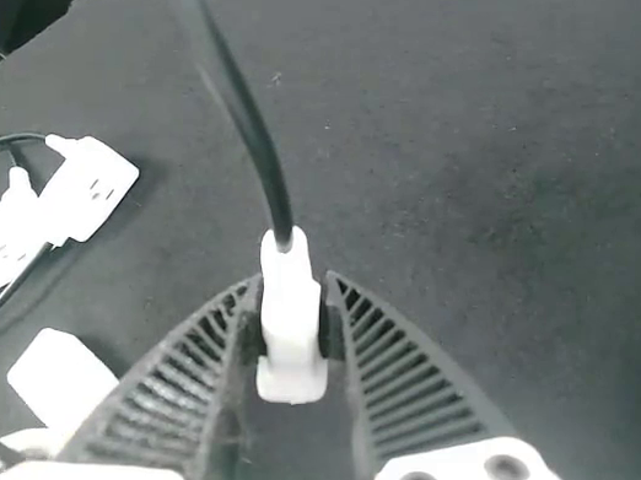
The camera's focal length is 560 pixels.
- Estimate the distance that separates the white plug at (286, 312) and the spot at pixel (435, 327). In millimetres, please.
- About 112 millimeters apart.
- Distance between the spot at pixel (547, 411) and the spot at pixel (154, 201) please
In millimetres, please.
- I get 205 millimeters.
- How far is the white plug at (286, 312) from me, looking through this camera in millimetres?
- Depth: 124 millimeters.
